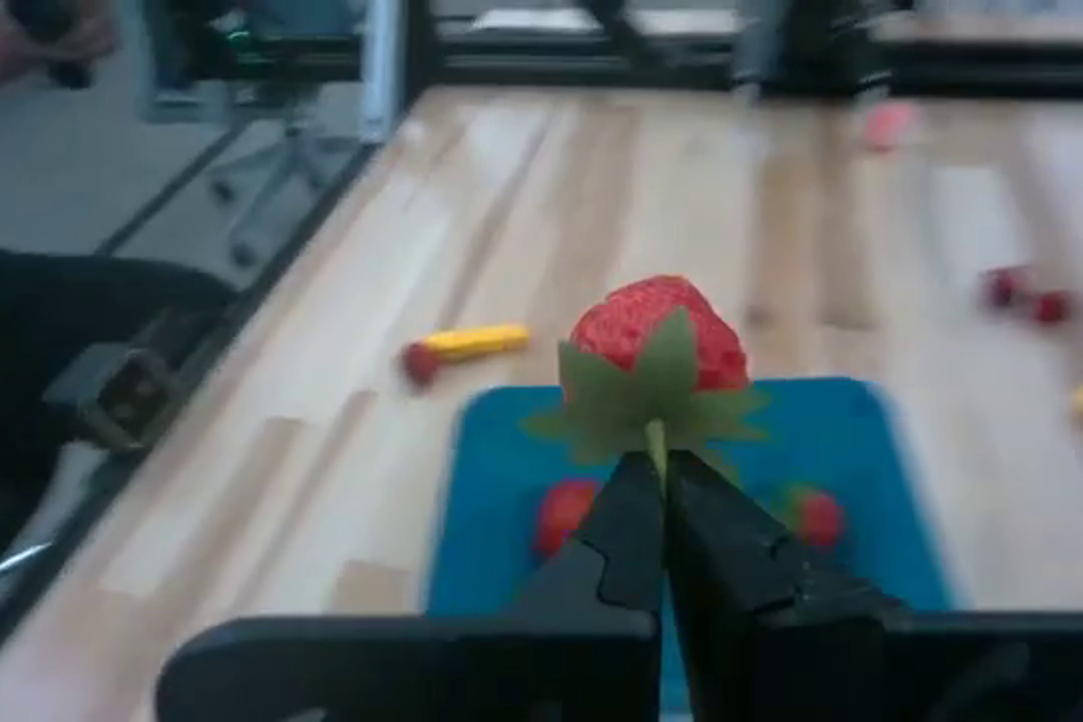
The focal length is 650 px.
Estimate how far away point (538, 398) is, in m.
0.290
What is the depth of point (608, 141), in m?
0.545
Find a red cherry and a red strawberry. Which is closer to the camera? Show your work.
Red cherry: at (1049, 309), depth: about 37.4 cm
Red strawberry: at (568, 498), depth: about 28.9 cm
Compare the depths: 28.9 < 37.4
Closer to the camera: red strawberry
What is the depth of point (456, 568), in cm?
25.4
